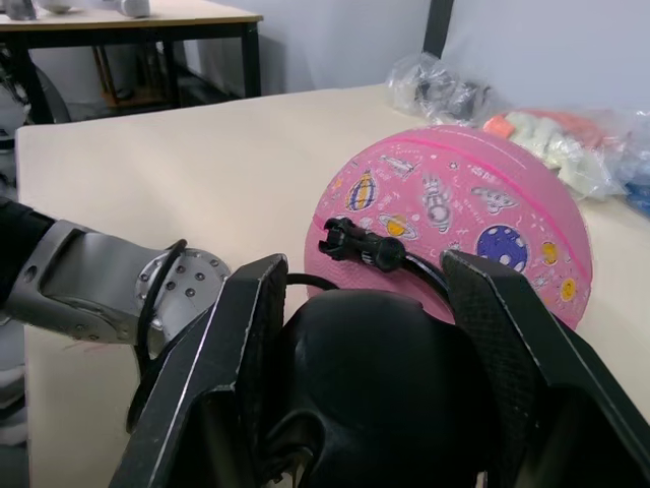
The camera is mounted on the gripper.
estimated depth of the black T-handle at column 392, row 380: 6.6 centimetres
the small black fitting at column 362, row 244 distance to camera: 18.6 centimetres
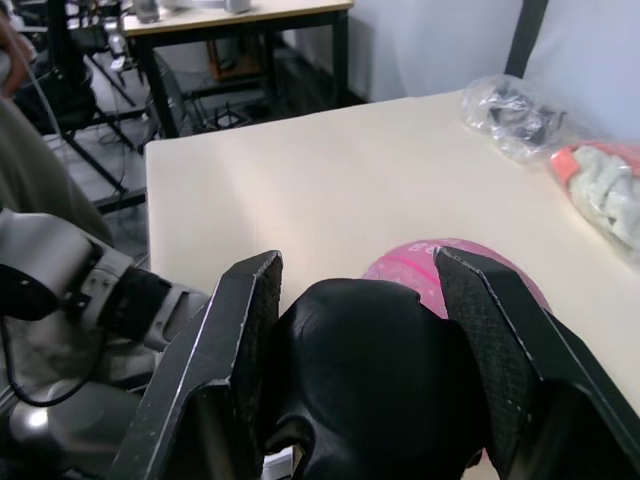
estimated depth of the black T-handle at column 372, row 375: 6.6 centimetres
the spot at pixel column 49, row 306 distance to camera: 30.9 centimetres
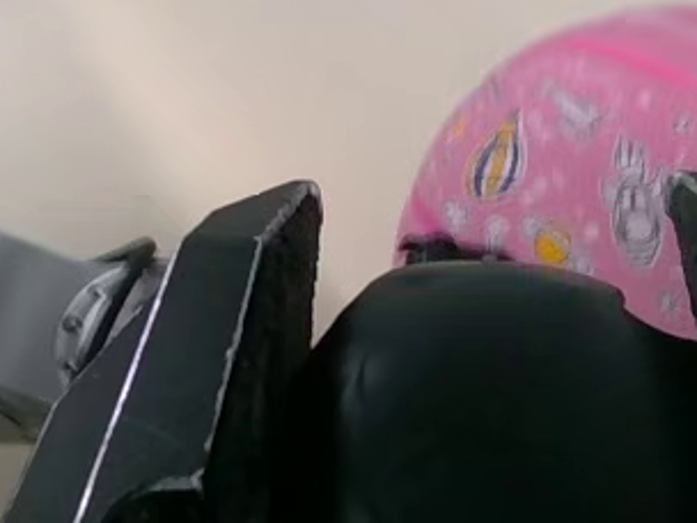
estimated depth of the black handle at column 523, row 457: 6.8 centimetres
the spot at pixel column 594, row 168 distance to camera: 21.7 centimetres
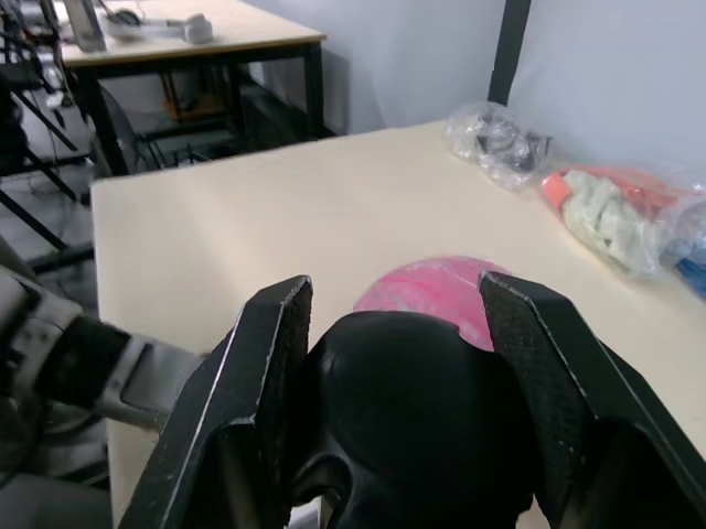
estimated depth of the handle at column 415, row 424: 6.5 centimetres
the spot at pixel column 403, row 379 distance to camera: 7.0 centimetres
